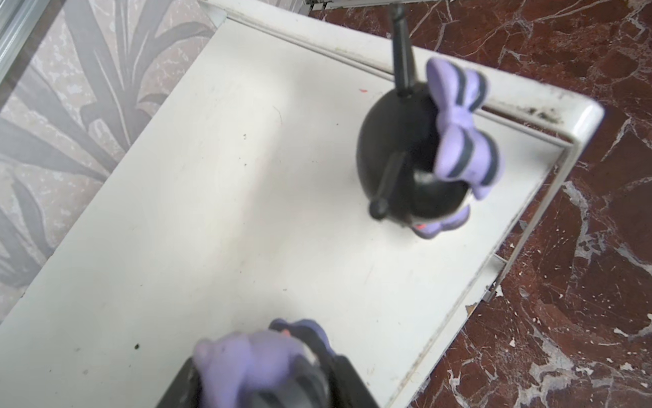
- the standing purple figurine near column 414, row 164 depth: 3 in
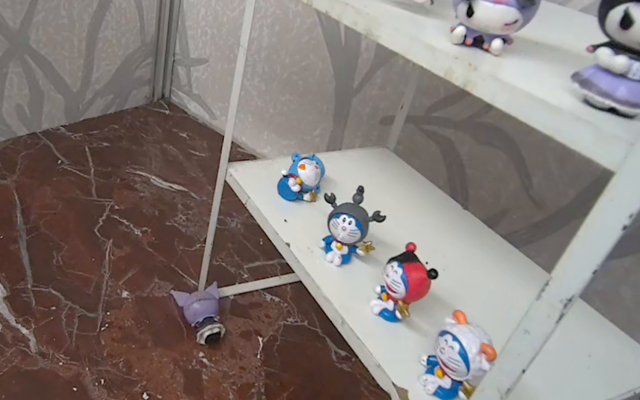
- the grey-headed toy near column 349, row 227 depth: 15 in
